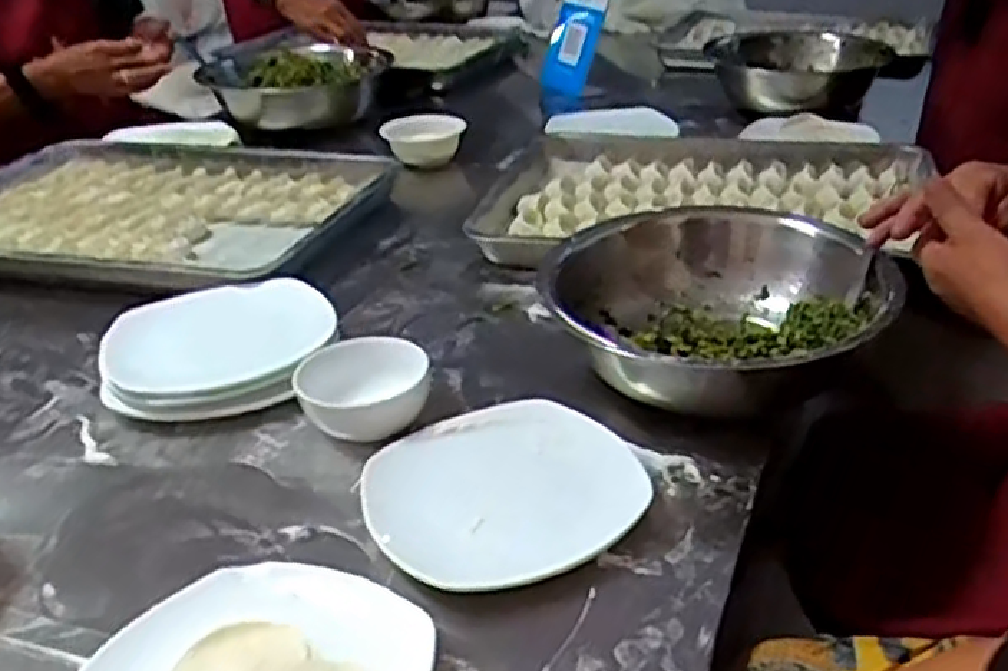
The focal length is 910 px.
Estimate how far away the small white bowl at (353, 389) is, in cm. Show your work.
Opposite edges: (291, 384), (431, 384)
Actual size ≈ 10.8 cm
Size in the image = 431 − 291 = 140 px
Depth = focal length × actual size / size in the image = 910 × 10.8 / 140 = 70.2 cm
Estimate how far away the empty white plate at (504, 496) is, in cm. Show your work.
Opposite edges: (373, 541), (634, 454)
Actual size ≈ 18.9 cm
Size in the image = √((634 − 373)² + (541 − 454)²) = 275 px
Depth = focal length × actual size / size in the image = 910 × 18.9 / 275 = 62.5 cm
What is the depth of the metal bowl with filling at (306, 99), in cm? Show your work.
Opposite edges: (193, 77), (391, 65)
Actual size ≈ 30.7 cm
Size in the image = √((391 − 193)² + (77 − 65)²) = 198 px
Depth = focal length × actual size / size in the image = 910 × 30.7 / 198 = 141.1 cm
